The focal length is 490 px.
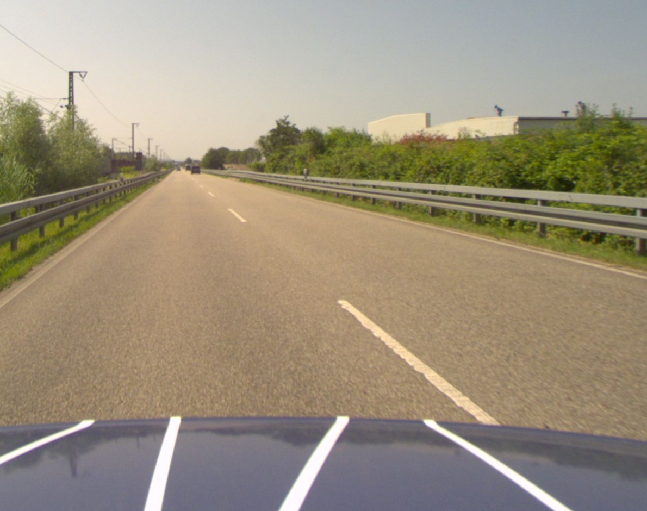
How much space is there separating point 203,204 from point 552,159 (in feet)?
39.0

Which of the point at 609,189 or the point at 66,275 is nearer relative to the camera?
the point at 66,275

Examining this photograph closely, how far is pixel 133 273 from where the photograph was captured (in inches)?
292

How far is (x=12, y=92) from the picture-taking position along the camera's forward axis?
59.5 feet

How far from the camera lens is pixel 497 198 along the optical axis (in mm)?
11905

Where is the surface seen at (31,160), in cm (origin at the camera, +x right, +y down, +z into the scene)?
(-1132, -348, 1699)

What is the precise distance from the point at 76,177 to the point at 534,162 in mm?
15922

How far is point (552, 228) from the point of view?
396 inches

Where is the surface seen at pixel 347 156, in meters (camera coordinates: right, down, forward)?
(1.00, -4.74, 24.73)

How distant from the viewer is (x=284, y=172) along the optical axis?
37708 mm

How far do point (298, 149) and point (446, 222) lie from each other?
18686 millimetres

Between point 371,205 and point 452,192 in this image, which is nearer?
point 452,192

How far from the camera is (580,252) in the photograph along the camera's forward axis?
993 cm

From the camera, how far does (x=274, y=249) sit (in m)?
9.75

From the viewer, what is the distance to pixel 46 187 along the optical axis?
16930 millimetres

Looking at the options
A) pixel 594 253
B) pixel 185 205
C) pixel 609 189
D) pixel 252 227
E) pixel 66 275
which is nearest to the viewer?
pixel 66 275

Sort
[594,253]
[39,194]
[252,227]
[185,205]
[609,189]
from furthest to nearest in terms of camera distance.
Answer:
[185,205] → [39,194] → [252,227] → [609,189] → [594,253]

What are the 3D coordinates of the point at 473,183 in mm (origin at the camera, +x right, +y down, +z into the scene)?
(3885, -2080, 15325)

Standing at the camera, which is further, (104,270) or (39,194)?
(39,194)

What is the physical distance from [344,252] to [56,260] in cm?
529

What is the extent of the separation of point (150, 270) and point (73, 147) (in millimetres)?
15831

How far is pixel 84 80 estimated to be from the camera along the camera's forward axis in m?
39.2

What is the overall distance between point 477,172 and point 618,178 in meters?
4.29
